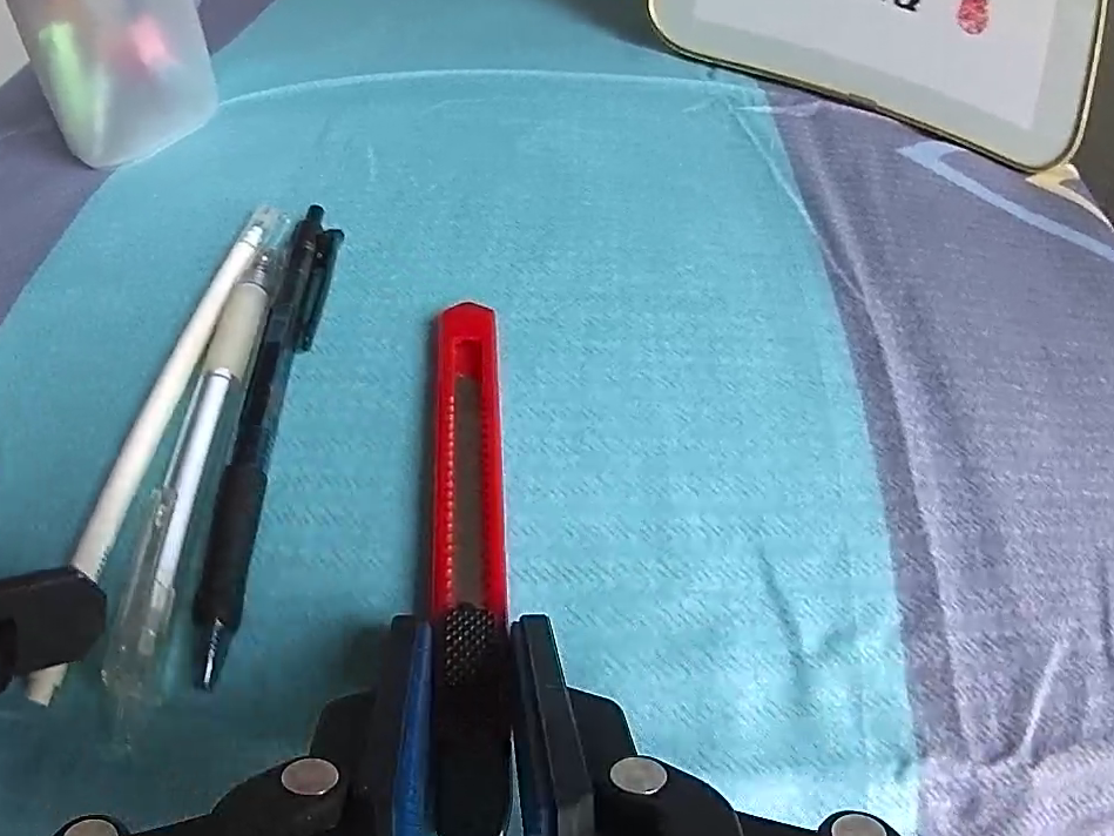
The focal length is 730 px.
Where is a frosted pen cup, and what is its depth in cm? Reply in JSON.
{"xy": [105, 17], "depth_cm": 20.1}
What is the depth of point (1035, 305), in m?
0.171
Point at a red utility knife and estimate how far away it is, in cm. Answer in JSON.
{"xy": [470, 489], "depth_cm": 14.7}
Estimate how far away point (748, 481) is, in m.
0.145
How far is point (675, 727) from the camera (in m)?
0.116
